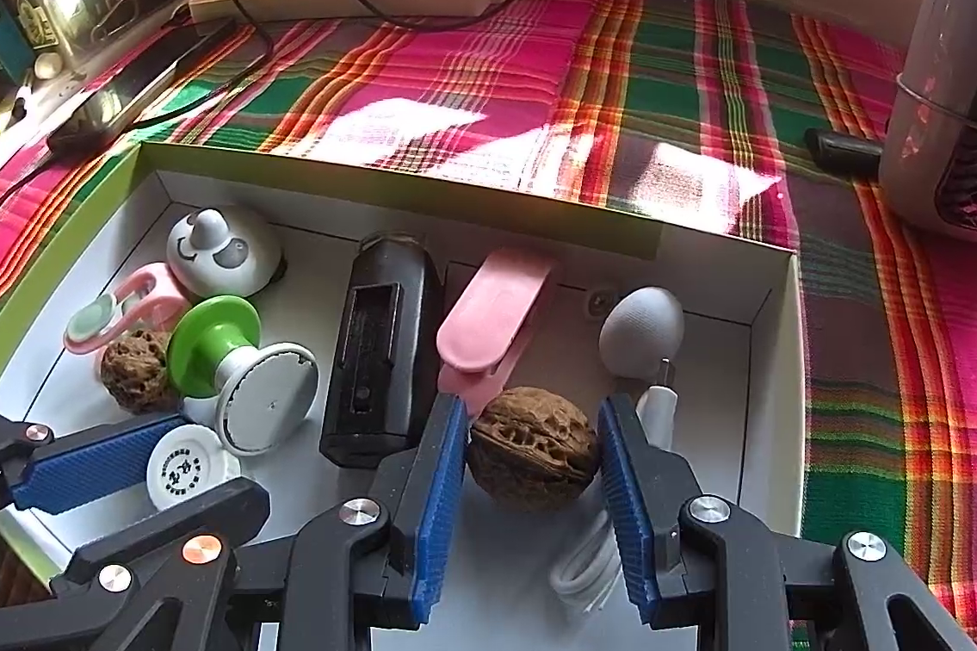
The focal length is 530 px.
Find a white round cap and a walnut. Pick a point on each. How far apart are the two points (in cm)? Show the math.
White round cap: pixel (188, 459), depth ~ 10.8 cm
Walnut: pixel (533, 447), depth ~ 10.9 cm
Gap in the image plane ~ 8.7 cm
Depth gap = 10.9 - 10.8 = 0.1 cm
Total distance = sqrt(gap in the image plane**2 + depth gap**2) = sqrt(8.7**2 + 0.1**2) = 8.7 cm
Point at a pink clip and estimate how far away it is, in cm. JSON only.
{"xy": [485, 335], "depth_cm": 12.6}
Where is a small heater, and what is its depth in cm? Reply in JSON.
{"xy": [963, 113], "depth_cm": 13.5}
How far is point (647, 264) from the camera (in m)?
0.15
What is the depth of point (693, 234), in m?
0.13
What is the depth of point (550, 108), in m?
0.23
